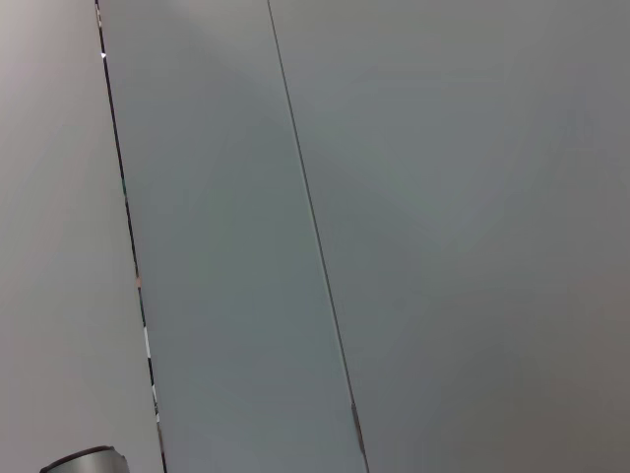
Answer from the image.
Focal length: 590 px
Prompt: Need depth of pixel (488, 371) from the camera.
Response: approximately 49.7 centimetres

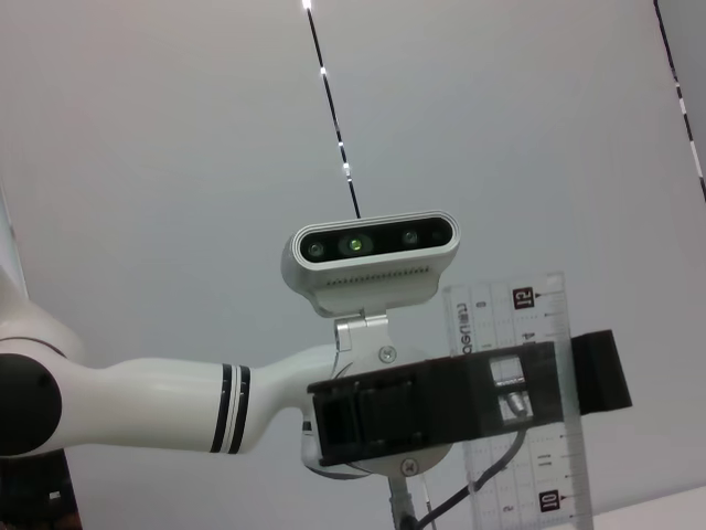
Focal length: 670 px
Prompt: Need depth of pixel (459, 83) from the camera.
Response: approximately 79.2 centimetres

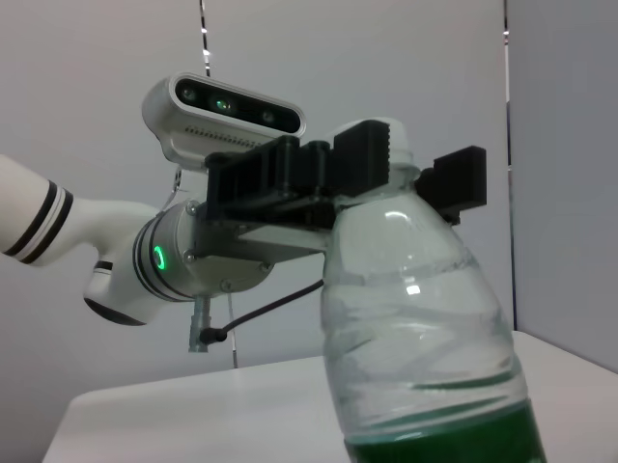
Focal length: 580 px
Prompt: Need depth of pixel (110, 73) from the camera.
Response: approximately 70.3 centimetres

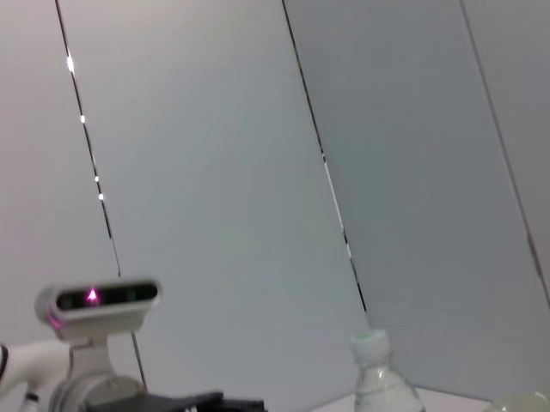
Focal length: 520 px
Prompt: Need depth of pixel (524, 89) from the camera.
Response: approximately 56.3 centimetres

